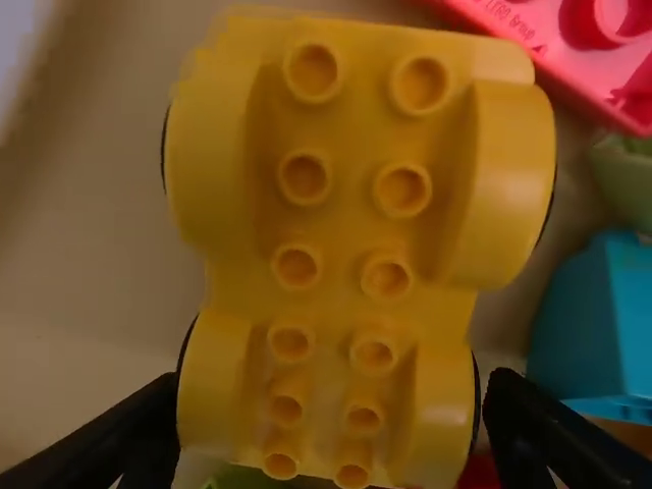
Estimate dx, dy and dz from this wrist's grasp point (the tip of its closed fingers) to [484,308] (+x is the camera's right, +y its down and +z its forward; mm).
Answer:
(37, -19, 6)

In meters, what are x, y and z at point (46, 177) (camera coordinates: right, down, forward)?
(-0.069, -0.017, 0.094)

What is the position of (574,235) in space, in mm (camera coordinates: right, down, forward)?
(55, -3, 91)

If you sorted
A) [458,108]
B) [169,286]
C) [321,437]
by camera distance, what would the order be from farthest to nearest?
[169,286] > [321,437] > [458,108]

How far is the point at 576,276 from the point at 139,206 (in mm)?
103

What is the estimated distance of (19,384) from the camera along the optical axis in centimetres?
12.3

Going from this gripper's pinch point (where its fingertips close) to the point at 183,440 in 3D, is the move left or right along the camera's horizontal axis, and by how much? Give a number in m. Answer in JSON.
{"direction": "left", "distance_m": 0.030}

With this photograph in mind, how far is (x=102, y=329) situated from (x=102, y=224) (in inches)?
1.29

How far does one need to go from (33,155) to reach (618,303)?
5.07 inches

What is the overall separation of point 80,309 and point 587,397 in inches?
4.93

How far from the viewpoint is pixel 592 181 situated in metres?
0.086

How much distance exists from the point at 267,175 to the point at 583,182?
68 mm

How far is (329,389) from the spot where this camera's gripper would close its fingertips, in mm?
14

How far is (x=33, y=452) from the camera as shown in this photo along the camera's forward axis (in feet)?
0.443

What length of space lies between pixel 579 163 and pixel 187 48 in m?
0.086

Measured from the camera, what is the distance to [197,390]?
0.072 metres

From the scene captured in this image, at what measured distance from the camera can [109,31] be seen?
0.264ft

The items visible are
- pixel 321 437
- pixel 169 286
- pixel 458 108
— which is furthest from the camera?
pixel 169 286

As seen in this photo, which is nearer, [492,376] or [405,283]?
[405,283]

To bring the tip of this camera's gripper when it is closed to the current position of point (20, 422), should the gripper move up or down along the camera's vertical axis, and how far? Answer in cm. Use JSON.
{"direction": "down", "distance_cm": 2.3}

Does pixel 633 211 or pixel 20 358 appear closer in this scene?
pixel 633 211

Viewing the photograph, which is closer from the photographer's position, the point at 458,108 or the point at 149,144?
the point at 458,108

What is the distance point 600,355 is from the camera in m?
0.074

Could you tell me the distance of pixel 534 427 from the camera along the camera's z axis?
0.073 metres

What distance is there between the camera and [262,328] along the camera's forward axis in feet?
0.259

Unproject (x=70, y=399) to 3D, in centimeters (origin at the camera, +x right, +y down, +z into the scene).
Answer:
(-8.3, 4.8, 12.4)

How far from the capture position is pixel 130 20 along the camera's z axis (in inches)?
3.13
